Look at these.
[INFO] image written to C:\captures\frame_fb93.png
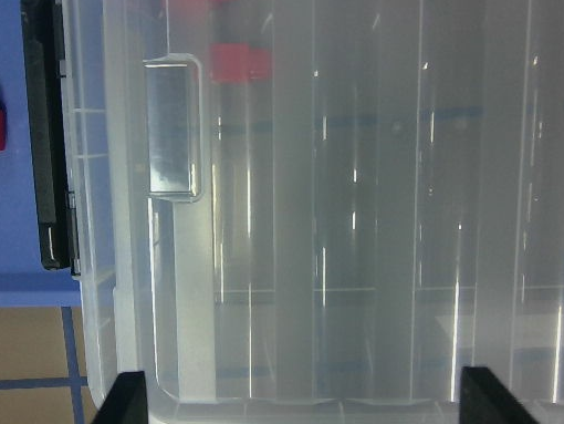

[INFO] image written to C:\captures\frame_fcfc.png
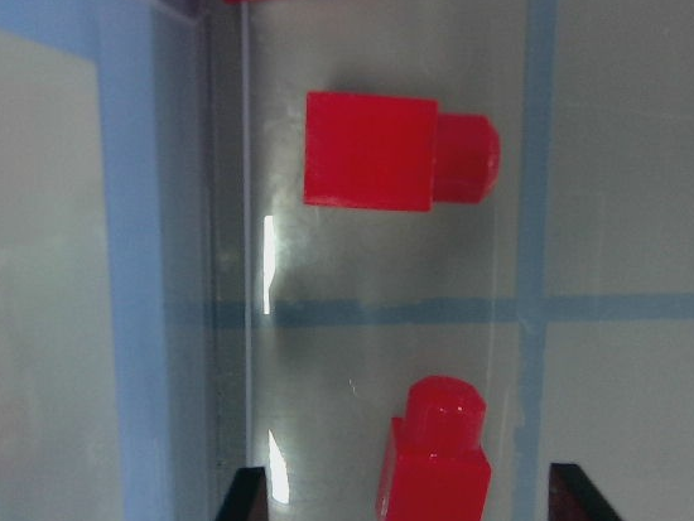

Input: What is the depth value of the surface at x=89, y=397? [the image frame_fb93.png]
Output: 0.512 m
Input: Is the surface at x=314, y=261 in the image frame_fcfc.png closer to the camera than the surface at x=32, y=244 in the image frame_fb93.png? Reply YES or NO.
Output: YES
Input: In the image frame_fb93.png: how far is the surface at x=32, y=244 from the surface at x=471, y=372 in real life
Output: 0.449 m
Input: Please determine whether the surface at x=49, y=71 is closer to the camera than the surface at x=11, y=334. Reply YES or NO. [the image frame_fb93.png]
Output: YES
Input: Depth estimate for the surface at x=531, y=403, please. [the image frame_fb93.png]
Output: 0.268 m
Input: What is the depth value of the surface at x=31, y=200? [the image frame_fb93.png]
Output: 0.477 m
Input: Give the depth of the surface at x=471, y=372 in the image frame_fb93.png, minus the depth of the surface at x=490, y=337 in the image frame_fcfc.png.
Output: -0.076 m
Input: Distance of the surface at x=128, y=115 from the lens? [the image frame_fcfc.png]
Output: 0.151 m
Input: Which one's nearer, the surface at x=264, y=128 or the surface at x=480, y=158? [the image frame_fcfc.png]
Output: the surface at x=480, y=158
